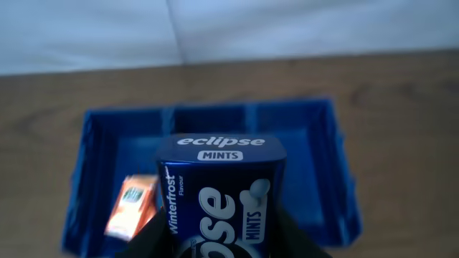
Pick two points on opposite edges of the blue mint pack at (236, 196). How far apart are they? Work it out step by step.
True size: about 3.3 cm
Endpoints: (162, 196), (279, 196)
Apparent size = 279 - 162 = 117 px
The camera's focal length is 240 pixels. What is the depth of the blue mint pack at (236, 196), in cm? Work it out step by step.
Distance = focal length * true size / apparent size = 240 * 3.3 / 117 = 6.8 cm
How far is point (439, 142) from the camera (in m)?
0.346
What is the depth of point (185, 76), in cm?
39.6
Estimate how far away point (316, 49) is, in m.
0.380
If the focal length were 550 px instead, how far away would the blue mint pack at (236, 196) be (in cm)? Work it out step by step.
Distance = focal length * true size / apparent size = 550 * 3.3 / 117 = 15.5 cm
